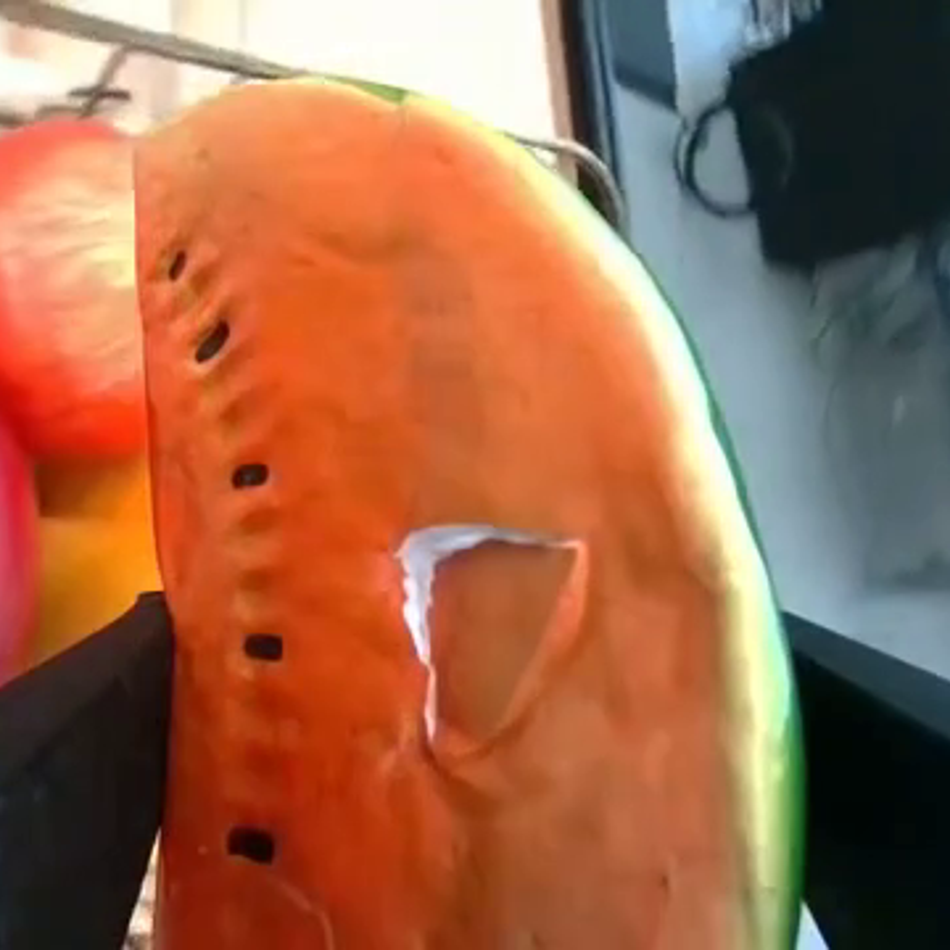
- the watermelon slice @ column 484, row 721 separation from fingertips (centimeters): 3
